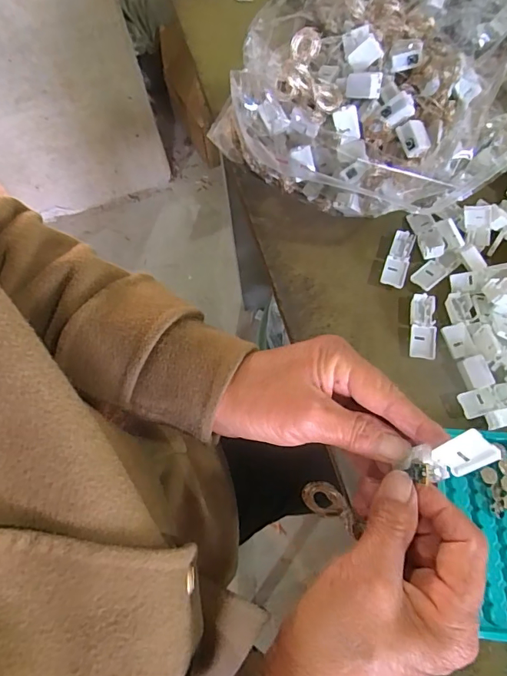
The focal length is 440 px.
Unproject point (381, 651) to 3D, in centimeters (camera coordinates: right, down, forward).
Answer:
(5.5, 13.5, 19.1)

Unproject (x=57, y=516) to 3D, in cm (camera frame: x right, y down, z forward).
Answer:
(-8.2, 7.5, 18.5)

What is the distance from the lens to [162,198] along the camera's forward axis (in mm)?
1304

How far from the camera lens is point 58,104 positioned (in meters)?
1.01

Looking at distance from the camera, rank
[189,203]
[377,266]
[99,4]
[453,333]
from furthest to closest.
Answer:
[189,203], [99,4], [377,266], [453,333]

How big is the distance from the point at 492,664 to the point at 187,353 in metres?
0.27

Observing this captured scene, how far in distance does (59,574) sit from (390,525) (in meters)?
0.15

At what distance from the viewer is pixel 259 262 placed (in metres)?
0.91

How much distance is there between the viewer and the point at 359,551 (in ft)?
0.69

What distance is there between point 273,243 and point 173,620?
0.30 meters

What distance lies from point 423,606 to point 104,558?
0.471 ft

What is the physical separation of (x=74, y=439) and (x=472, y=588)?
18.8 centimetres

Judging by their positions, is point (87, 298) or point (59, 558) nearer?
point (59, 558)

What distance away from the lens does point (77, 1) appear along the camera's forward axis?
2.747 feet

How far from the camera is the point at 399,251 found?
39.6 cm

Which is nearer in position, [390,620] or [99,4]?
[390,620]

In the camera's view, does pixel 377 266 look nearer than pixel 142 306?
No

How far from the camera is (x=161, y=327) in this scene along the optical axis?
255 mm

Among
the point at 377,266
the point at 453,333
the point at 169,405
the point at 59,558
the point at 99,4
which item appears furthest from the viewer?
the point at 99,4

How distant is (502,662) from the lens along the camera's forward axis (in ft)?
0.89

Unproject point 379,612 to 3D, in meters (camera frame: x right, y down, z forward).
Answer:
(0.055, 0.121, 0.194)

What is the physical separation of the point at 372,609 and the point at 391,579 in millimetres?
16

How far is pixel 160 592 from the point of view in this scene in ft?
0.64
